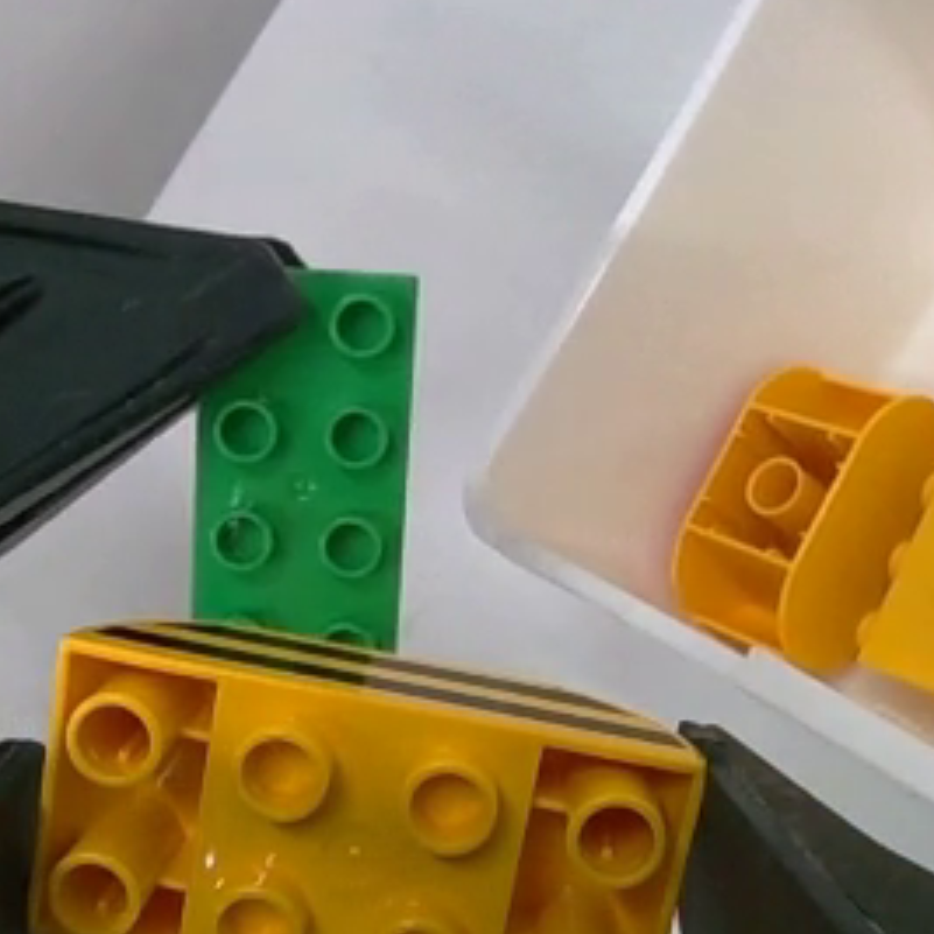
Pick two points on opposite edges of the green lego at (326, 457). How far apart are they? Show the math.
Actual size ≈ 3.0 cm
Edges: (202, 450), (408, 462)
Apparent size = √((408 − 202)² + (462 − 450)²) = 206 px
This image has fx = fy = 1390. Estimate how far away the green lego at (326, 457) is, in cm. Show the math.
Depth = focal length × actual size / apparent size = 1390 × 3.0 / 206 = 20.2 cm
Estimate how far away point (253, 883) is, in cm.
12.7
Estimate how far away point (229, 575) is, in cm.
20.3
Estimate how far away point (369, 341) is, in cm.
19.9
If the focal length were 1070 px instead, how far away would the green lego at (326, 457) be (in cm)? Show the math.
Depth = focal length × actual size / apparent size = 1070 × 3.0 / 206 = 15.6 cm
